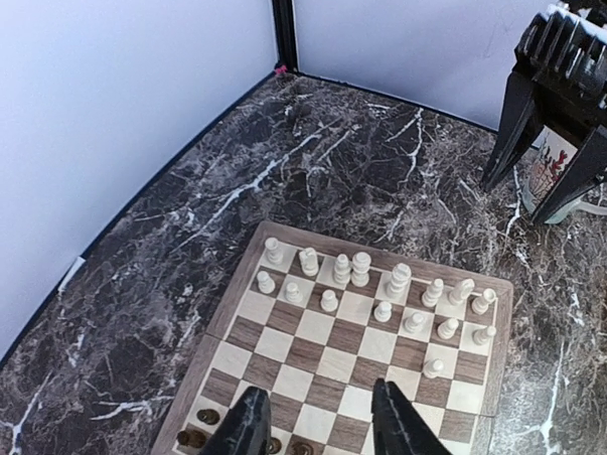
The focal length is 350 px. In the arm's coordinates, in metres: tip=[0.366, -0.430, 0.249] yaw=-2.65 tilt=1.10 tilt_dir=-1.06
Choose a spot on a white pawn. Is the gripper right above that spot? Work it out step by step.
White pawn: at (430, 297)
Where the gripper would land: (334, 434)
Offset right in the picture ≈ 0.095 m
Offset up in the picture ≈ 0.117 m
Picture right, in the arm's axes = (cos(yaw), sin(yaw)) = (cos(-2.65), sin(-2.65)) = (-0.882, -0.472)
Picture up, in the arm's axes = (-sin(yaw), cos(yaw)) = (0.472, -0.882)
Move = offset right * picture right + offset up * picture up = 0.095 * (-0.882, -0.472) + 0.117 * (0.472, -0.882) = (-0.029, -0.148) m
Target = tip + move = (0.366, -0.430) + (-0.029, -0.148) = (0.337, -0.578) m
Length of the move = sqrt((-0.029)^2 + (-0.148)^2) = 0.151 m
Lined up (within 0.02 m)? 0.151 >= 0.02, so no
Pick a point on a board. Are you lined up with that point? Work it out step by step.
Board: at (318, 360)
Where the gripper would land: (334, 434)
Offset right in the picture ≈ -0.013 m
Offset up in the picture ≈ 0.068 m
Picture right, in the arm's axes = (cos(yaw), sin(yaw)) = (cos(-2.65), sin(-2.65)) = (-0.882, -0.472)
Picture up, in the arm's axes = (-sin(yaw), cos(yaw)) = (0.472, -0.882)
Move = offset right * picture right + offset up * picture up = -0.013 * (-0.882, -0.472) + 0.068 * (0.472, -0.882) = (0.044, -0.054) m
Target = tip + move = (0.366, -0.430) + (0.044, -0.054) = (0.410, -0.484) m
Length of the move = sqrt(0.044^2 + (-0.054)^2) = 0.070 m
Lined up (within 0.02 m)? 0.070 >= 0.02, so no
